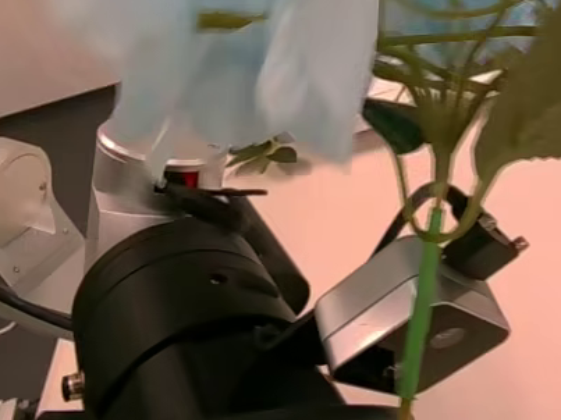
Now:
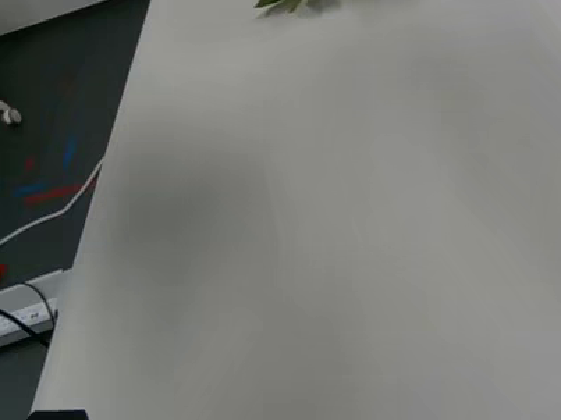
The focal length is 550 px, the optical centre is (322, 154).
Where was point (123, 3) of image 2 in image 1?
[85, 101]
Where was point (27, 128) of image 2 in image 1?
out of view
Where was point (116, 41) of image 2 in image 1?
[76, 140]
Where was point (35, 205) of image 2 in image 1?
out of view
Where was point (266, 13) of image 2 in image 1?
[236, 172]
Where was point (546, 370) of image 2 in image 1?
out of view
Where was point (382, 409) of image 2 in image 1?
out of view
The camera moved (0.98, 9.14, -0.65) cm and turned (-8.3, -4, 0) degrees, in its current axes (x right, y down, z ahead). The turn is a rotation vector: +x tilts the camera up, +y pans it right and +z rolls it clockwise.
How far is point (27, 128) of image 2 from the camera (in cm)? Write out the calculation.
Same point in image 1: out of view, so can't triangulate
Depth ≈ 209.4 cm
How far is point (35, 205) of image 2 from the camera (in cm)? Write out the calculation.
Same point in image 1: out of view, so can't triangulate
Depth ≈ 176.7 cm
